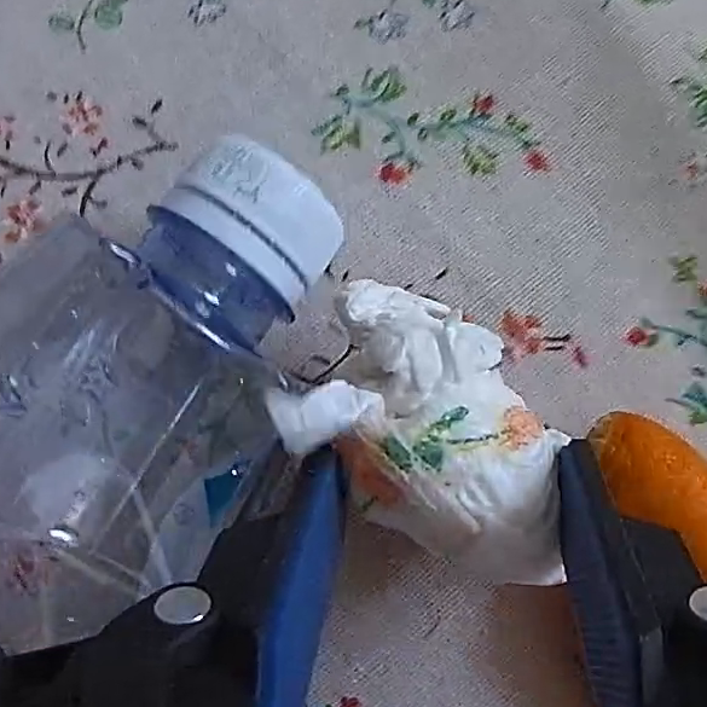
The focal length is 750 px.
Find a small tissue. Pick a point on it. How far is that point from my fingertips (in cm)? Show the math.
Where the fingertips would meet: pixel (457, 489), depth ≈ 12.9 cm
Small tissue: pixel (448, 457), depth ≈ 11.3 cm
Forward = object depth - fingertip depth = 11.3 - 12.9 = -1.6 cm
Right of the fingertips ≈ -0.1 cm
Down from the fingertips ≈ -1.0 cm
Straight-line distance = √(forward² + right² + down²) = √((-1.6)² + (-0.1)² + (-1.0)²) = 1.9 cm
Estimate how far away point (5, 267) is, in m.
0.146
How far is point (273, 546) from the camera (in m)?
0.087
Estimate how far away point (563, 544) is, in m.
0.110
